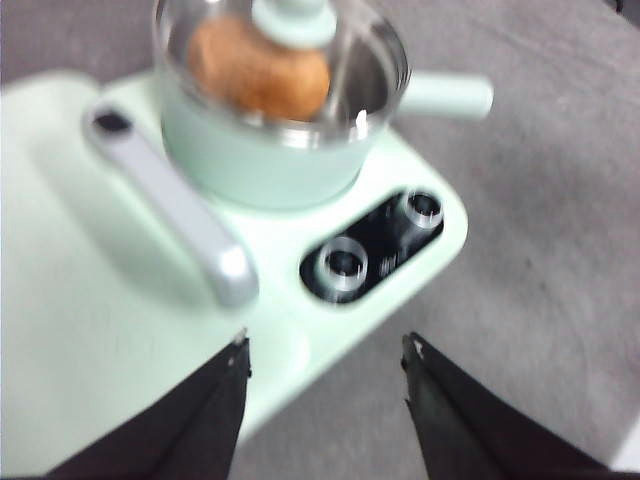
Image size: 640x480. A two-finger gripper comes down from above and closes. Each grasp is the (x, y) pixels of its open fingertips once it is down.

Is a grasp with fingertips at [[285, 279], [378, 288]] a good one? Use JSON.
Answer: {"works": true}

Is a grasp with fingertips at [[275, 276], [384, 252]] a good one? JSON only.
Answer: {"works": true}

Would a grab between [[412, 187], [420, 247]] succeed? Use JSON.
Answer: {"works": true}

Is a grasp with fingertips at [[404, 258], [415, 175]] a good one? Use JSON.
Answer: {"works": true}

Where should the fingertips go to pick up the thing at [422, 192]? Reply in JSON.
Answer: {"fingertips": [[405, 247], [417, 184]]}

